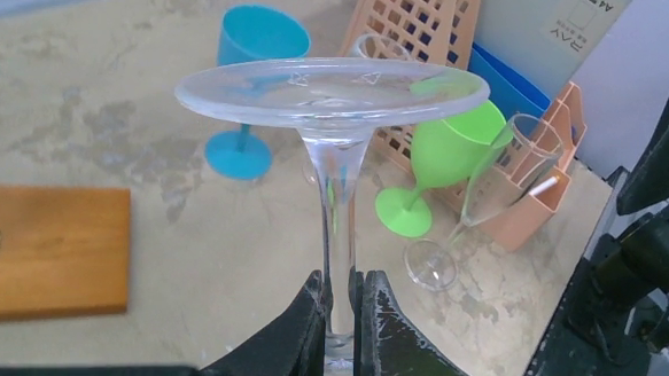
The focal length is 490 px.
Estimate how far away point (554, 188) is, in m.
0.61
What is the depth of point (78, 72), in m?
0.55
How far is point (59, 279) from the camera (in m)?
0.39
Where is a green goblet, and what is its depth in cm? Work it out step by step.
Position in the image: (452, 140)
Edges: (410, 144), (461, 180)
Span in the image = sqrt((461 - 410)^2 + (180 - 144)^2) = 62 px
Real span ≈ 6.4 cm
Depth = focal length * real span / span in the image = 490 * 6.4 / 62 = 50.6 cm
